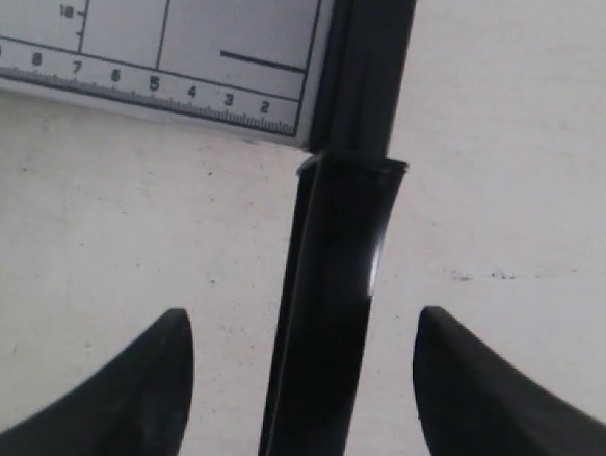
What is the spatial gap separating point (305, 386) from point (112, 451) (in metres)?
0.04

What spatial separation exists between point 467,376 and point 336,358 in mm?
24

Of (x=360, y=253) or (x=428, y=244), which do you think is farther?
(x=428, y=244)

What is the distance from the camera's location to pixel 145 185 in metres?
0.18

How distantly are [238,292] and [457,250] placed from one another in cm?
8.2

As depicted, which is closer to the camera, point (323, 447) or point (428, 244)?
point (323, 447)

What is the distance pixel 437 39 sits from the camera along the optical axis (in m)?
0.18

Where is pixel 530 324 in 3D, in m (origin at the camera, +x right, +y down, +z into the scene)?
(0.087, 0.036, 0.197)

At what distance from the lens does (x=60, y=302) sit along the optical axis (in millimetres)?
180

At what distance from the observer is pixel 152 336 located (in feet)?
0.33

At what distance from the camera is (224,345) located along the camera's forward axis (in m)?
0.19

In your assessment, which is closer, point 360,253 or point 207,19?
point 360,253

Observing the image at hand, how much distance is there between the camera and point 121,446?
7.7 centimetres

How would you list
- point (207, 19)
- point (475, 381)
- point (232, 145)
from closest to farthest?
point (475, 381), point (207, 19), point (232, 145)

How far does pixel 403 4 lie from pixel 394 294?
0.11m

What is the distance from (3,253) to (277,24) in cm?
12.0

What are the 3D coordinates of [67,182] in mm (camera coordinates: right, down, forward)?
(-80, -15, 175)

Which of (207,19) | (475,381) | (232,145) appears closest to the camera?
(475,381)

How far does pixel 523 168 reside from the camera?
0.19m

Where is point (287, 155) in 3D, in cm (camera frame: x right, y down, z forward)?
(-0.6, -2.6, 18.1)

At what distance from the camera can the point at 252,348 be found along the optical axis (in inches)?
7.40

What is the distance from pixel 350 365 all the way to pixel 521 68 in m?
0.14

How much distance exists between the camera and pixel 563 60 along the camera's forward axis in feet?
0.61
